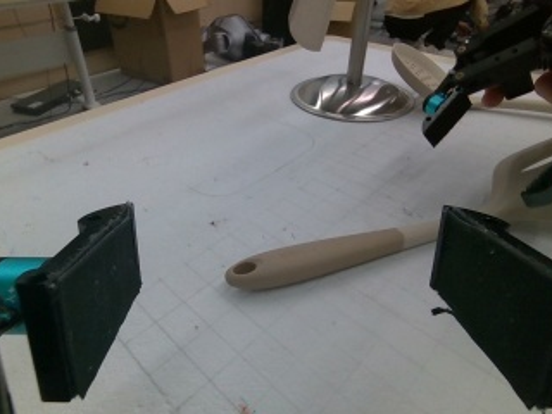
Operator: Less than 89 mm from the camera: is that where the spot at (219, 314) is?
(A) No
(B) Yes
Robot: (A)
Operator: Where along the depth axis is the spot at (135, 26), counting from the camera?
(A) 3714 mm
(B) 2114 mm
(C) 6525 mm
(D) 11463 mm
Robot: (B)
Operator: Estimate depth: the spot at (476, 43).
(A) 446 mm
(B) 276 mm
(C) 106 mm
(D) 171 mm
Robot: (B)
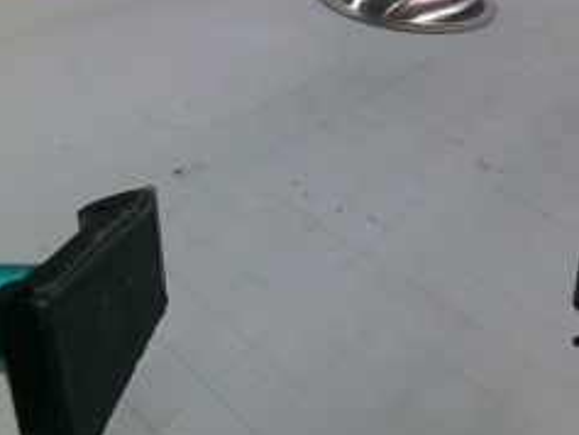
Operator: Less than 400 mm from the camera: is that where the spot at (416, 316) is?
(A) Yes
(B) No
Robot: (A)
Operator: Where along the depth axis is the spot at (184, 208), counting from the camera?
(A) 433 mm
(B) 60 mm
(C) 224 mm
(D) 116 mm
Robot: (C)
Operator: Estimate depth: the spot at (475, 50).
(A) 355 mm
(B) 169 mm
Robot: (A)
